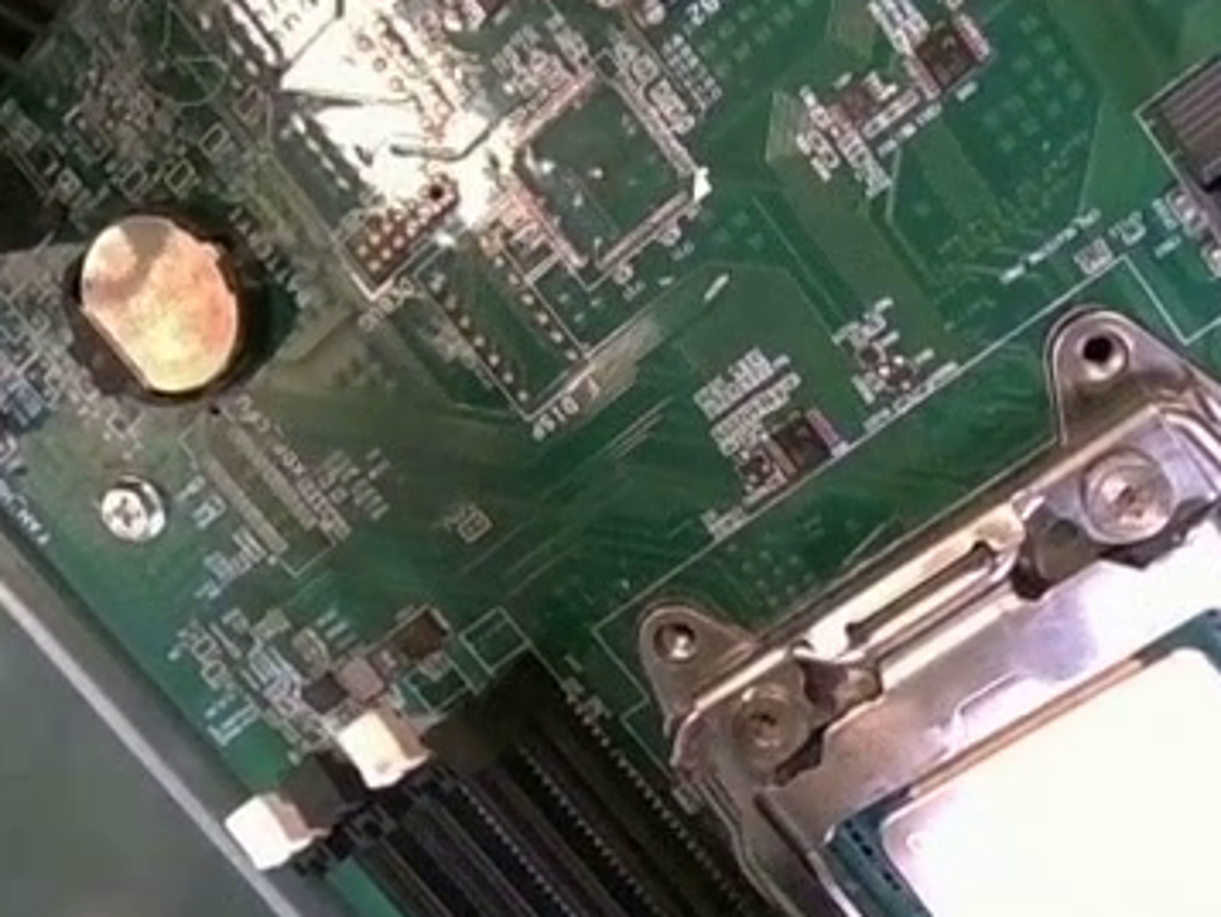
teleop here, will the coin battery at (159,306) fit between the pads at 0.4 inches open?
No.
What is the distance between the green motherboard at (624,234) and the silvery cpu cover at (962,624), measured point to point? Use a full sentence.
The estimated distance from the silvery cpu cover at (962,624) to the green motherboard at (624,234) is 2.1 inches.
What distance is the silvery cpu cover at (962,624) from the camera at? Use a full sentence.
The silvery cpu cover at (962,624) lies at roughly 5.6 inches from the camera.
